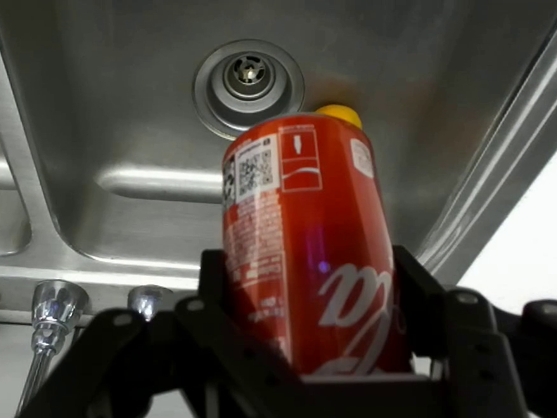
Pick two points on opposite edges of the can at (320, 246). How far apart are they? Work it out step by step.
Physical span ≈ 5.1 cm
Opposite edges: (225, 262), (388, 235)
Apparent span = sqrt((388 - 225)^2 + (262 - 235)^2) = 165 px
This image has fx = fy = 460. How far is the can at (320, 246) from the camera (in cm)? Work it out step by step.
Depth = focal length * physical span / apparent span = 460 * 5.1 / 165 = 14.2 cm
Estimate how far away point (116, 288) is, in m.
0.47
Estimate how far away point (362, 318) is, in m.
0.12
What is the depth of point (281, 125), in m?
0.15
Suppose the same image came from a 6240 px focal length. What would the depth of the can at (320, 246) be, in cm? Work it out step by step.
Depth = focal length * physical span / apparent span = 6240 * 5.1 / 165 = 192.9 cm
